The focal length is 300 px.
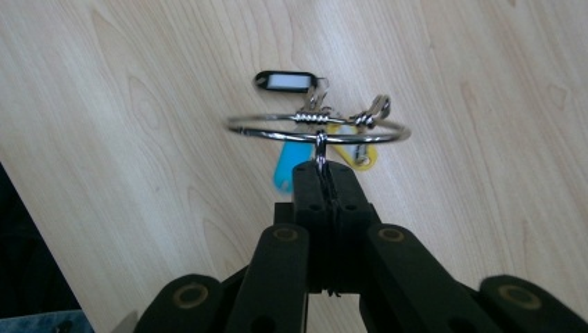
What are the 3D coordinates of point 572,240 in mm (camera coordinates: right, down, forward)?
(215, 57, 231)

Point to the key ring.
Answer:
(316, 129)

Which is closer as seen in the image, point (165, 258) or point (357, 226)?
point (357, 226)

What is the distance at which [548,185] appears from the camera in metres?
0.227

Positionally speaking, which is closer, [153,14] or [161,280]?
[153,14]

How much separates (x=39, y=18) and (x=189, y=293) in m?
0.282

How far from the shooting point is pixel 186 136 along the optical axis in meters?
0.233

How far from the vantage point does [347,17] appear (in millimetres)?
220

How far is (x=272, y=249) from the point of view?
0.067m

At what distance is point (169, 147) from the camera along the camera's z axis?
23.5 cm

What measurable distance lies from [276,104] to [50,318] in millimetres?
284

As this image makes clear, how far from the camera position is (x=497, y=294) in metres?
0.054

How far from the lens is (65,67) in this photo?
232 mm

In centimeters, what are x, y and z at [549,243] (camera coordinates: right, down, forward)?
(19.9, 6.0, 23.2)

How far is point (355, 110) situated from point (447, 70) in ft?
0.239

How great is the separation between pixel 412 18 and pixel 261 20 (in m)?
0.111

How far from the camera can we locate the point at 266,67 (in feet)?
0.743

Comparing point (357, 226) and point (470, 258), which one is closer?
point (357, 226)
